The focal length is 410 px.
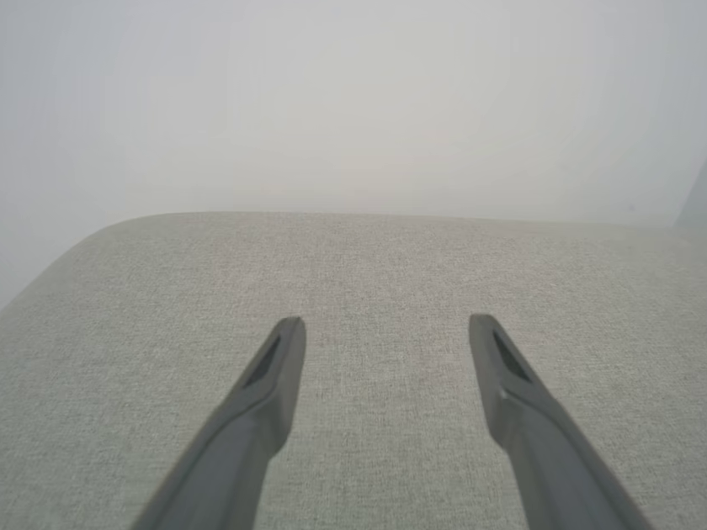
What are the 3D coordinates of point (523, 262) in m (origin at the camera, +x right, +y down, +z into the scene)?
(0.158, -0.002, 0.370)

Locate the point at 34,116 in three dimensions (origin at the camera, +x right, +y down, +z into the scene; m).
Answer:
(-0.470, -0.220, 0.635)

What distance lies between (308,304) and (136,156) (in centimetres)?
49.3

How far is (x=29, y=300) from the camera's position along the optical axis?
36.3 cm

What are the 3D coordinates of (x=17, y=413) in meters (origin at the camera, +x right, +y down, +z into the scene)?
(-0.196, 0.087, 0.254)

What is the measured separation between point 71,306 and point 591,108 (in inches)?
27.64

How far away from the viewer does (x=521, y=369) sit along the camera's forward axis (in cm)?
8.2

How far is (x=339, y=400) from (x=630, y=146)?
2.168ft

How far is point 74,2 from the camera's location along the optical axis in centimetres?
55.3

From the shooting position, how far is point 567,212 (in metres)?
0.691

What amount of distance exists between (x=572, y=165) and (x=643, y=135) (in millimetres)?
120

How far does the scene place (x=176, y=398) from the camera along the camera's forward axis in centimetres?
25.4

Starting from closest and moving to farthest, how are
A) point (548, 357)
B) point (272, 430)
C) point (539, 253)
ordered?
point (272, 430), point (548, 357), point (539, 253)

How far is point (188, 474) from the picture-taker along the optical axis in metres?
0.065

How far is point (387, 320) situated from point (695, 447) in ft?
0.660

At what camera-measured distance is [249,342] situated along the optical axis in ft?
0.950

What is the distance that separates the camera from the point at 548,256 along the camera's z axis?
15.08 inches

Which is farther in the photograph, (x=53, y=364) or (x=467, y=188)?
(x=467, y=188)

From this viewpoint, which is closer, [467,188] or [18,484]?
[18,484]

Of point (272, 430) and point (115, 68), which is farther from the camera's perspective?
point (115, 68)

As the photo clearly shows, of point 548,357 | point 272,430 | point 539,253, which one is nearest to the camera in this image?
point 272,430

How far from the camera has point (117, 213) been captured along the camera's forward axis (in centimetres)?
71.2

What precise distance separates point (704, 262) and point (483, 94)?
0.371 m
